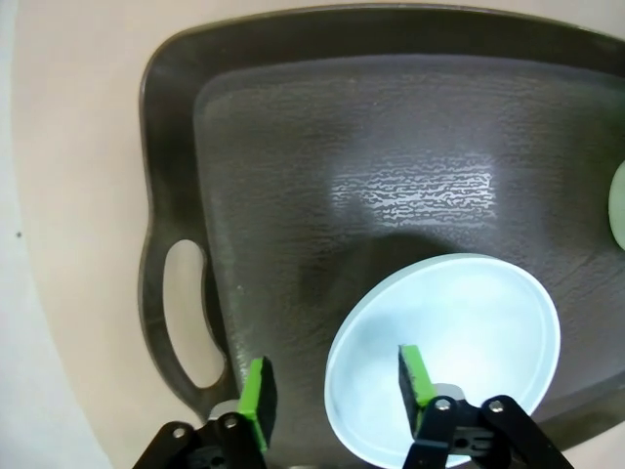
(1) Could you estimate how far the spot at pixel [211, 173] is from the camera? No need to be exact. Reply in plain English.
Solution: The depth of the spot at pixel [211, 173] is 174 mm.
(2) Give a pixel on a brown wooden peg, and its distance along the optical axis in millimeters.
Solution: I can't tell, because I don't see any brown wooden peg.
